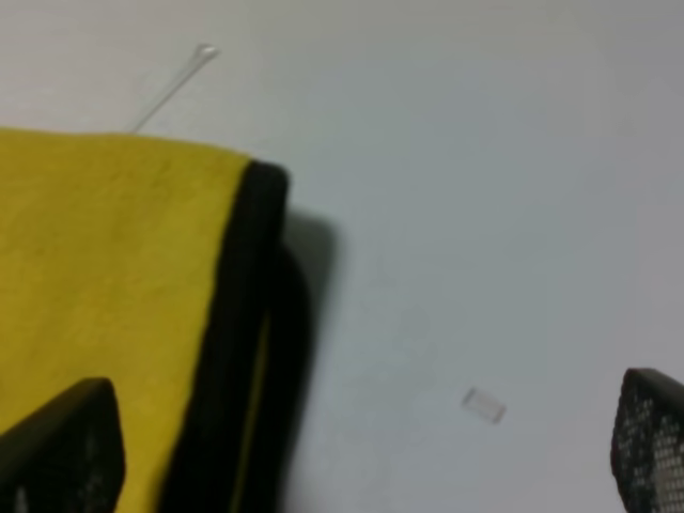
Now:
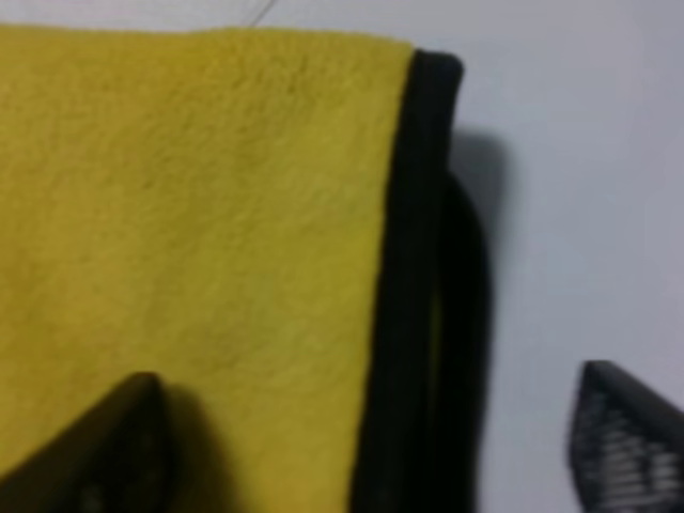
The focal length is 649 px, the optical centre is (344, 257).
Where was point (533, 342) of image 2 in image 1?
[325, 411]
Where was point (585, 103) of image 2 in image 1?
[377, 234]
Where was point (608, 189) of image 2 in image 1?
[388, 298]
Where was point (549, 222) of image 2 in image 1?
[345, 321]
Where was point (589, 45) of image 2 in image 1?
[383, 191]
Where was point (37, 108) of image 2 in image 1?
out of view
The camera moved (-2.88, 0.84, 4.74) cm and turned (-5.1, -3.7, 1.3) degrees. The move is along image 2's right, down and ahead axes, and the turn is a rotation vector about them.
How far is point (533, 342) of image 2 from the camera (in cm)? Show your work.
In image 1: (325, 411)
Lens distortion: small
With the camera's turn undone = (325, 411) rotated by (5.1, 3.7, -1.3) degrees = (370, 351)
Disparity in x = 370 - 533 = -163 px
Pixels from centre = 370 - 344 = 26 px
Depth = (focal length × move right - pixels from centre × move ahead) / disparity = (649 × (-2.88) - 26 × 4.74) / (-163) = (-1869.12 - 123.24) / (-163) = -1992.36 / (-163) = 12.2 cm
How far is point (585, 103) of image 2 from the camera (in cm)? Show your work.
In image 1: (377, 234)
Lens distortion: small
With the camera's turn undone = (377, 234) rotated by (5.1, 3.7, -1.3) degrees = (418, 174)
Disparity in x = 418 - 585 = -167 px
Pixels from centre = 418 - 344 = 74 px
Depth = (focal length × move right - pixels from centre × move ahead) / disparity = (649 × (-2.88) - 74 × 4.74) / (-167) = (-1869.12 - 350.76) / (-167) = -2219.88 / (-167) = 13.3 cm
